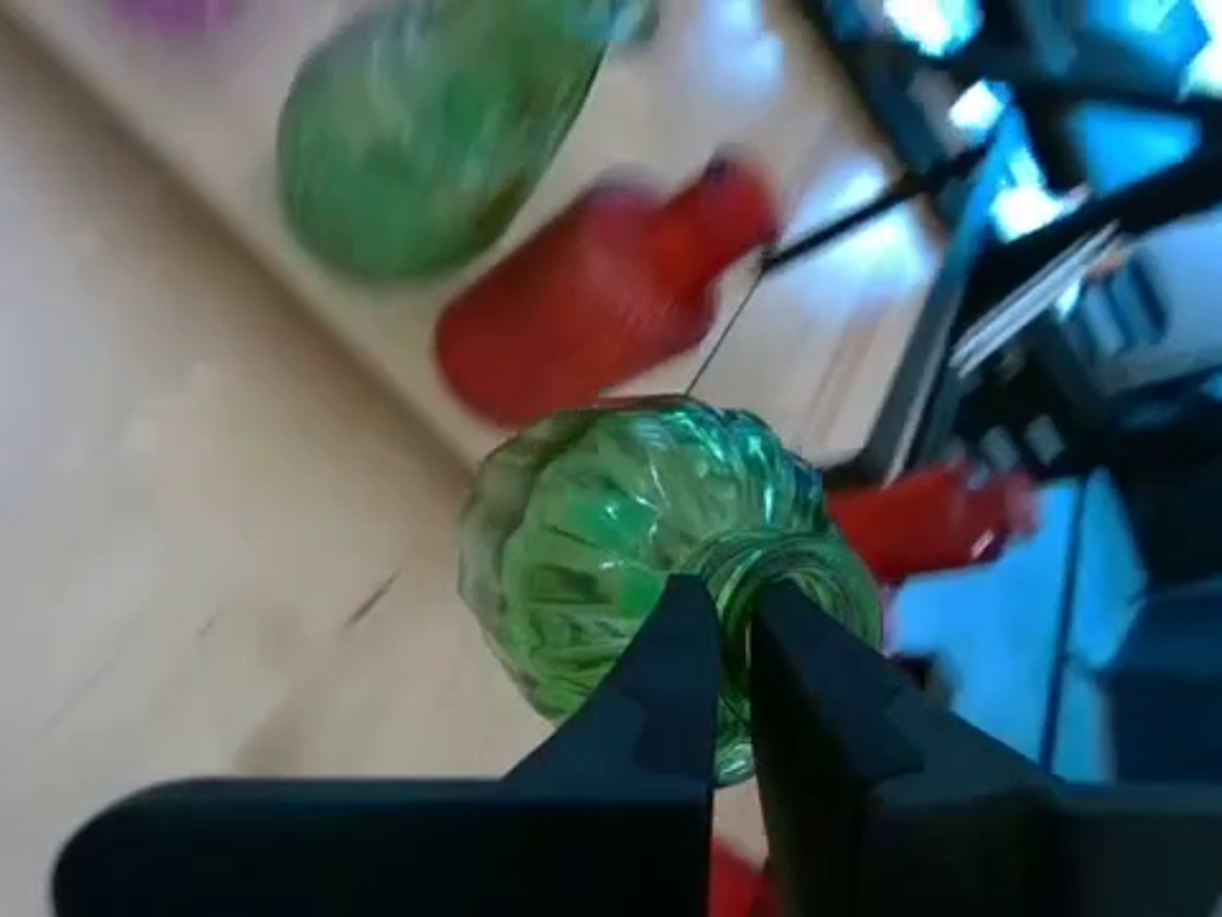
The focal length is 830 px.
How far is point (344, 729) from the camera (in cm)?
28.5
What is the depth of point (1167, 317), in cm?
321.2
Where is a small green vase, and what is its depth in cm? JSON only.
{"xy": [439, 92], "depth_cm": 21.9}
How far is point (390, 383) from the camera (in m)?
0.297
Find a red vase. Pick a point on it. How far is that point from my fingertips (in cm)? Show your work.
Where the fingertips would meet: pixel (722, 611), depth ~ 11.0 cm
Red vase: pixel (591, 306), depth ~ 25.8 cm
Ahead = object depth - fingertip depth = 25.8 - 11.0 = 14.8 cm
Right of the fingertips ~ -2.7 cm
Down from the fingertips ~ -6.9 cm
Total distance = sqrt(ahead**2 + right**2 + down**2) = sqrt(14.8**2 + (-2.7)**2 + (-6.9)**2) = 16.6 cm
